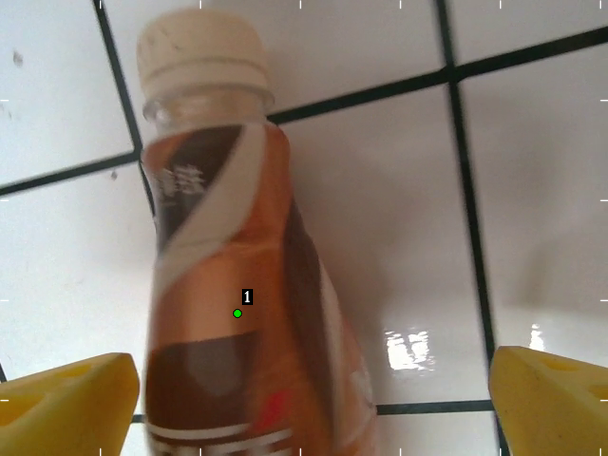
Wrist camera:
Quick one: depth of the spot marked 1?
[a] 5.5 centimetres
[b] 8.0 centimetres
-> b
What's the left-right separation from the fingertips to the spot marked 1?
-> 1.6 centimetres left.
